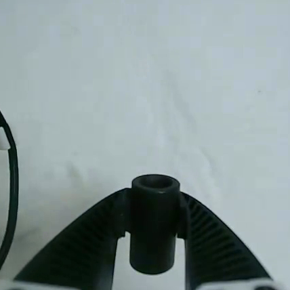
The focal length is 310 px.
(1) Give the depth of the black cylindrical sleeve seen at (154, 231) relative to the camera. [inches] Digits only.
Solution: 4.8
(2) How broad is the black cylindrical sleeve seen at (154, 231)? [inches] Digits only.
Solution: 0.7
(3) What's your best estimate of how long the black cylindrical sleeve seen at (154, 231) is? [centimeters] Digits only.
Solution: 4.1
